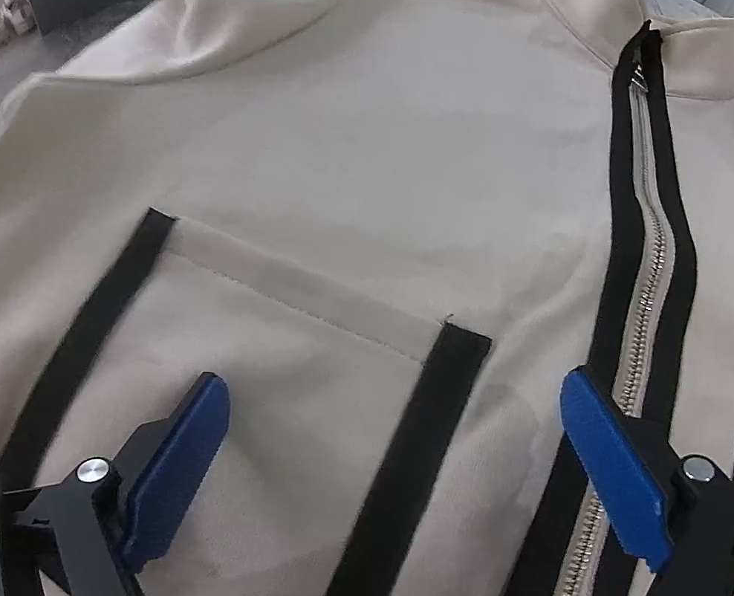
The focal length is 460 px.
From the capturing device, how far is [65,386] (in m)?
0.120

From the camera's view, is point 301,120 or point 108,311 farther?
point 301,120

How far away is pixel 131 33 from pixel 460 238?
8.87 inches

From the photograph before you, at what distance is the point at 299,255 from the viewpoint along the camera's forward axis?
0.147 metres

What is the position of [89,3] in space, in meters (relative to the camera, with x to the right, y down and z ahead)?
(-0.856, -0.852, 0.974)

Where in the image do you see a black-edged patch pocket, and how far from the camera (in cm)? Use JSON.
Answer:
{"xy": [277, 359], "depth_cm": 13.3}

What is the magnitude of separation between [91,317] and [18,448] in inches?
2.04

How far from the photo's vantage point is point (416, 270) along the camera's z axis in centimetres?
14.7

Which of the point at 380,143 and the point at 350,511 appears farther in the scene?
the point at 380,143

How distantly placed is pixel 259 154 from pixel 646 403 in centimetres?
16.6

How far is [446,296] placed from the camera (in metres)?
0.146

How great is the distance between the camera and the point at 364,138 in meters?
0.170

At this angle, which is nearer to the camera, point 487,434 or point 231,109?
point 487,434

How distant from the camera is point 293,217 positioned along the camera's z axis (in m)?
0.150

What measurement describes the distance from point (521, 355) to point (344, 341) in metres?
0.056

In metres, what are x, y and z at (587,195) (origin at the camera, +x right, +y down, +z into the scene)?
(0.090, -0.041, 0.169)

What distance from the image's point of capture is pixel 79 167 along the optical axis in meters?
0.150

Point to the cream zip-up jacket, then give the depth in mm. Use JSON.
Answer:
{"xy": [365, 151], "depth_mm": 167}

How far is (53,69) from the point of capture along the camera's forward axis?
89.6cm
